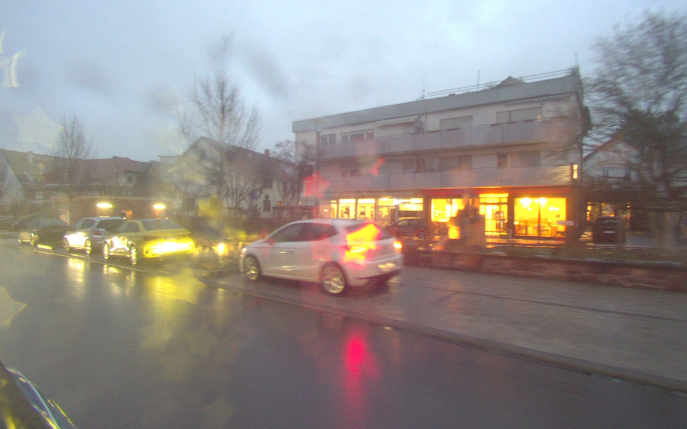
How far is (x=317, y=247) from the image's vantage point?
7.58m

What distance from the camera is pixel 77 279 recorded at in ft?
32.3

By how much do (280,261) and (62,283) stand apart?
5.24 metres

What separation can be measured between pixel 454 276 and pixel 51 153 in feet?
67.9

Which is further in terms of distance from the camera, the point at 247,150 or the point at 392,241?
the point at 247,150

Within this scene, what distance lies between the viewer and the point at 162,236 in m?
12.2

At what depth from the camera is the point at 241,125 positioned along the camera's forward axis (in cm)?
1103

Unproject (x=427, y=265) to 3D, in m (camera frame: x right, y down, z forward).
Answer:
(2.30, 1.34, 10.54)

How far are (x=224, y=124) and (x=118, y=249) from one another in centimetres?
614

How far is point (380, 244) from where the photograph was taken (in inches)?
292

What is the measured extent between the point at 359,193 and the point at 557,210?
597 inches

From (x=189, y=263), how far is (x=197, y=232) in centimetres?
905

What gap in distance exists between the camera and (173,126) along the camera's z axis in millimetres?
10607

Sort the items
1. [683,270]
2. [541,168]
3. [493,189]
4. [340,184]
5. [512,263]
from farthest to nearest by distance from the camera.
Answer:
1. [340,184]
2. [493,189]
3. [541,168]
4. [512,263]
5. [683,270]

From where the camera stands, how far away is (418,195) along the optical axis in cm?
2974

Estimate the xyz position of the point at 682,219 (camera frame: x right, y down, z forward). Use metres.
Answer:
(8.17, 0.11, 9.21)

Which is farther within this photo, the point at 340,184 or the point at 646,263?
the point at 340,184

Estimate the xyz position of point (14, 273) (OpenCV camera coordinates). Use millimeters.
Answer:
(-9368, 1635, 11200)

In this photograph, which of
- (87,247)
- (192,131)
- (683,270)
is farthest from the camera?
(87,247)

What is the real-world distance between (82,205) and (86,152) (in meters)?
9.30

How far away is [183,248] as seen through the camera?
12.6 metres

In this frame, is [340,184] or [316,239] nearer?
[316,239]

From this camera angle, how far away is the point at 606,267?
25.5 feet
